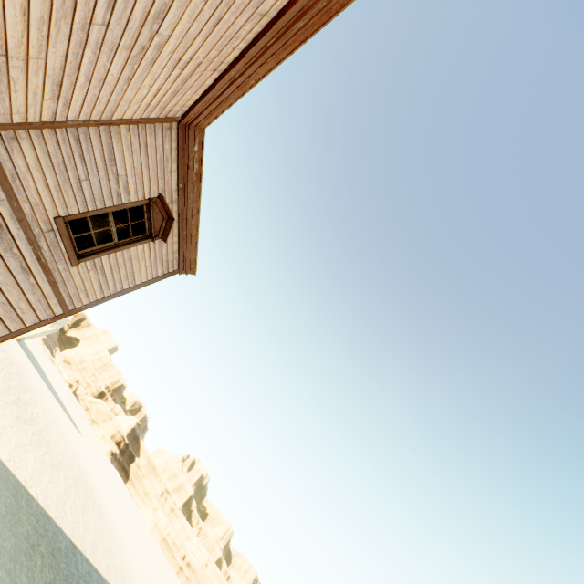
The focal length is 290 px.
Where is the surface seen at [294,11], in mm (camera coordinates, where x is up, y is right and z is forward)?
(3286, 27, 3420)

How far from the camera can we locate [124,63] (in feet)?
11.6

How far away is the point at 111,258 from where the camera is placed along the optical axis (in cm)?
694

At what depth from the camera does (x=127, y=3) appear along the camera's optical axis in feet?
8.86

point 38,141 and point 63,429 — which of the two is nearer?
point 38,141

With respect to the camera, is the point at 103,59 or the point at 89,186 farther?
the point at 89,186

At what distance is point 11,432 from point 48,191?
598 inches

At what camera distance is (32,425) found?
18.4 meters

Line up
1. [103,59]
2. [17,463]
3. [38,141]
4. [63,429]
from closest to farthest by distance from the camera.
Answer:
[103,59] < [38,141] < [17,463] < [63,429]

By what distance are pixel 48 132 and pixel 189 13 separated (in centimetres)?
311

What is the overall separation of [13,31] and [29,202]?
3180 mm

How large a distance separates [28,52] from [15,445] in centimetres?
1731

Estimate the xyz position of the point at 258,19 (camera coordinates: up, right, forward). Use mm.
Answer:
(3268, -400, 3504)

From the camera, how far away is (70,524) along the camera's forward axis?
576 inches

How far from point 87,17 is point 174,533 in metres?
107

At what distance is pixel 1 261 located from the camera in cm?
531

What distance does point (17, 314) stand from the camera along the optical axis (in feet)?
20.5

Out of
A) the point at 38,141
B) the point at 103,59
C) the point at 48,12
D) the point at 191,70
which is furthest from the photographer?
the point at 38,141

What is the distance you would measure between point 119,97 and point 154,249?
3973 mm

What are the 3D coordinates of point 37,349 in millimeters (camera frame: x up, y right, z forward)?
(-10306, -45202, 51938)

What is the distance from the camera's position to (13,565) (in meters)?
7.88

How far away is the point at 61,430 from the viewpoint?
92.9 feet

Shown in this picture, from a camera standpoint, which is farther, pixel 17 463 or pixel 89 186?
pixel 17 463
